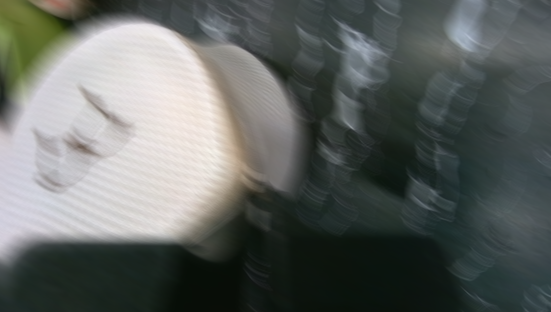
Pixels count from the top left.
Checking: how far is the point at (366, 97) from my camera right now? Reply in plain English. I'd estimate 7 inches.
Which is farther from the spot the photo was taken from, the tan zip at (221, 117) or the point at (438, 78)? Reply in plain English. The point at (438, 78) lies farther out.
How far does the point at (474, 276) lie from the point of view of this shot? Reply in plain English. Somewhere near 7 inches.
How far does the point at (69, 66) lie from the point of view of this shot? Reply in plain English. It's roughly 6 inches from the lens.
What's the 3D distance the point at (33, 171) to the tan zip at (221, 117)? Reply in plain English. It's about 4 inches.
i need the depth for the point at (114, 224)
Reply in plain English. I'd say 5 inches.
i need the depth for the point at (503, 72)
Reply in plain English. 6 inches.
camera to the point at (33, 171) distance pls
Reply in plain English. Close to 6 inches.
